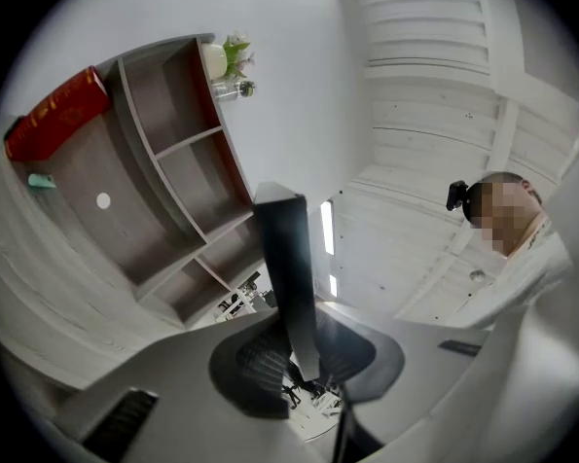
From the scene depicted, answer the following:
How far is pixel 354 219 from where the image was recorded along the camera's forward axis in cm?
234.8

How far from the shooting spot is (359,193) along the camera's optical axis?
1982 mm

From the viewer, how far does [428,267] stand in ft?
5.55

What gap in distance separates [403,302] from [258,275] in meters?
3.29

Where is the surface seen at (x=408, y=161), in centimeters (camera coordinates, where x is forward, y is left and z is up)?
(124.3, -128.7, 77.0)

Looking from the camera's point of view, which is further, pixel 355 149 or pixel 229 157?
pixel 355 149

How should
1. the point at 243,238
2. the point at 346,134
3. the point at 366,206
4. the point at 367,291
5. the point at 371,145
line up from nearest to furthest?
the point at 243,238, the point at 346,134, the point at 371,145, the point at 366,206, the point at 367,291

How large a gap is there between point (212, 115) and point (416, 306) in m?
3.98

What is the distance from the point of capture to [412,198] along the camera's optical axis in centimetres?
143.7

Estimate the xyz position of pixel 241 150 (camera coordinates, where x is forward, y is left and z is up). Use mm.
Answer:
(547, 197, 334)

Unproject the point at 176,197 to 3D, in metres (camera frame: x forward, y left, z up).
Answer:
(0.355, 0.319, 0.095)

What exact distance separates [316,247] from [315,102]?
116.72 inches

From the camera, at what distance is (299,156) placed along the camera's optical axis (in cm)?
77.0

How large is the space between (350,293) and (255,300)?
9.274 feet

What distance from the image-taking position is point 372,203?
192.3 cm

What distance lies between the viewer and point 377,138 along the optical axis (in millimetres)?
1342

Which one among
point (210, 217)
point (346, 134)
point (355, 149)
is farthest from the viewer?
point (355, 149)

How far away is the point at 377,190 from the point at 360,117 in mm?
1009

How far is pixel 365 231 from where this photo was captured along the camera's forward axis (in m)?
2.33

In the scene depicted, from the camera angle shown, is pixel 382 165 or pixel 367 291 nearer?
pixel 382 165

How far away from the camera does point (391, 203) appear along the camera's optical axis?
5.558 ft

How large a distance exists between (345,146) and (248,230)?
1.00 m

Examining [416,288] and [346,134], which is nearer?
[346,134]
